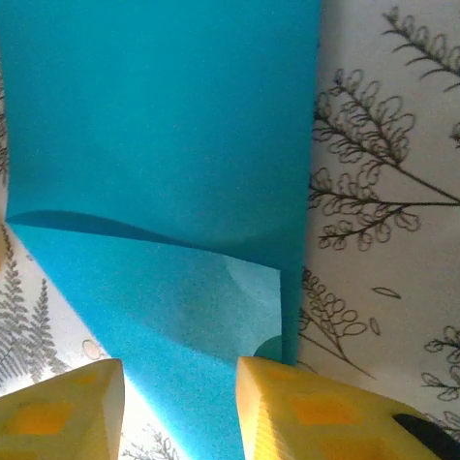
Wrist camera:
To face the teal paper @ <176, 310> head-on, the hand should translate 0.001 metres left and 0.008 metres up.
